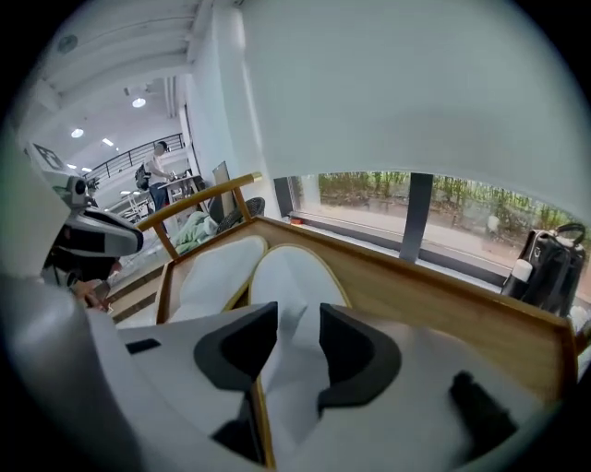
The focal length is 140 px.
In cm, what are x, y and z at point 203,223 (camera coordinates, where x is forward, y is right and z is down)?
(94.9, -72.5, -9.5)

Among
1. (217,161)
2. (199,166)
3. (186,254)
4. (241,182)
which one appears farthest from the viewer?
(199,166)

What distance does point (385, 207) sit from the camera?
2.276 ft

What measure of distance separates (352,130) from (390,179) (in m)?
0.329

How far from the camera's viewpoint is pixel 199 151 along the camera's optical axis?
1.955 meters

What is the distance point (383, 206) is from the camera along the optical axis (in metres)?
0.700

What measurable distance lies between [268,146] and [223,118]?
1.292ft

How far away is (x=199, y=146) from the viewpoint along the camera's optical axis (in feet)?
5.889

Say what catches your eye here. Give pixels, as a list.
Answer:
- window (403, 206)

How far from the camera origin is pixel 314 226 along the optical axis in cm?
99.5

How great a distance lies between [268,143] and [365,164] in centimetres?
67.0

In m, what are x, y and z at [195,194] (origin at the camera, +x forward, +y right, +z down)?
(0.305, -0.265, -0.106)

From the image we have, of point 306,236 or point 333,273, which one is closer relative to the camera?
point 333,273

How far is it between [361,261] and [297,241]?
12.0 centimetres

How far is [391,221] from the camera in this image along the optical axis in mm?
669

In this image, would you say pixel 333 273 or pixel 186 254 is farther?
pixel 186 254

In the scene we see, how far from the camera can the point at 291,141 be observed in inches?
26.12

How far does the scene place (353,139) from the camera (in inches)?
17.27
